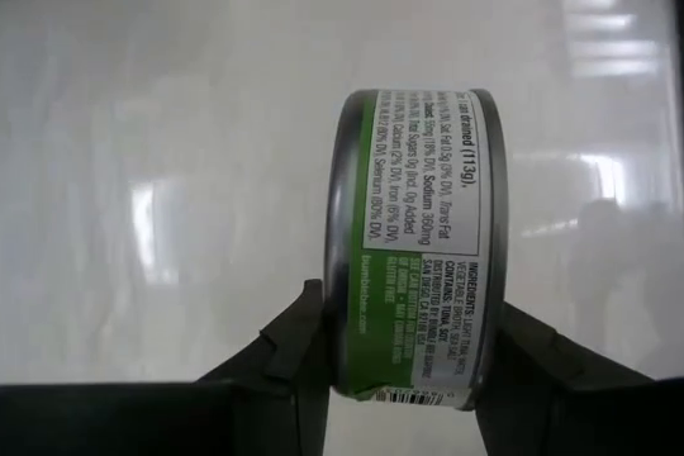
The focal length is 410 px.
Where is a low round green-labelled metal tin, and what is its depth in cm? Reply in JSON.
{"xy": [417, 221], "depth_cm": 7.2}
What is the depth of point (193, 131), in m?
0.230
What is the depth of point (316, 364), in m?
0.073
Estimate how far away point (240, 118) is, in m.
0.237
